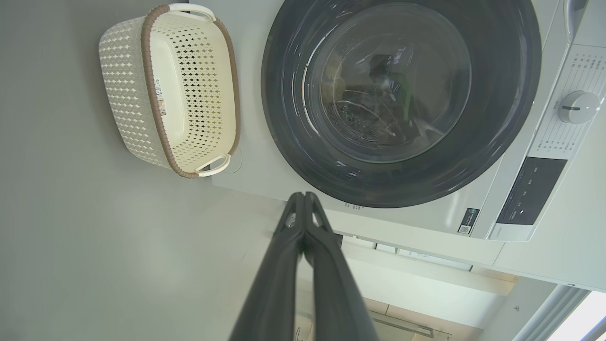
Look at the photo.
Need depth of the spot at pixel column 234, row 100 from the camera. 53.1 cm
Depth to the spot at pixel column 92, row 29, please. 38.4 cm
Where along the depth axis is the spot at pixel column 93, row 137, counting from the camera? 41.0 cm
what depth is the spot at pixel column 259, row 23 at 46.5 cm
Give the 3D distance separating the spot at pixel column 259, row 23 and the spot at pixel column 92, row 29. 30.1 cm
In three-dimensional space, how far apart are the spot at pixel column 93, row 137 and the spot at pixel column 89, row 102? 6.3 cm
